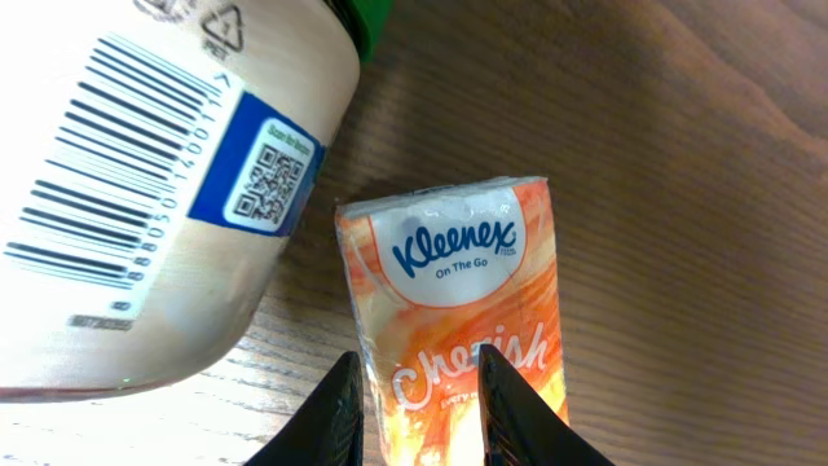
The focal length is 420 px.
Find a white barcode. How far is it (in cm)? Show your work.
Pixel: (148, 114)
Opposite edges: (63, 287), (172, 62)
Apparent span = √((172 - 63)² + (287 - 62)²) = 250 px
True span ≈ 2.7 cm
Depth = focal length × true span / apparent span = 420 × 2.7 / 250 = 4.5 cm
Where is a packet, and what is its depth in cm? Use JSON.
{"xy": [446, 247], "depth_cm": 9.0}
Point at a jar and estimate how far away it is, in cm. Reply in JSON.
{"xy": [176, 97], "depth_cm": 4.6}
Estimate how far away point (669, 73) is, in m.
0.143
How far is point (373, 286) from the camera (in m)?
0.090
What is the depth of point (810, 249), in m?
0.179
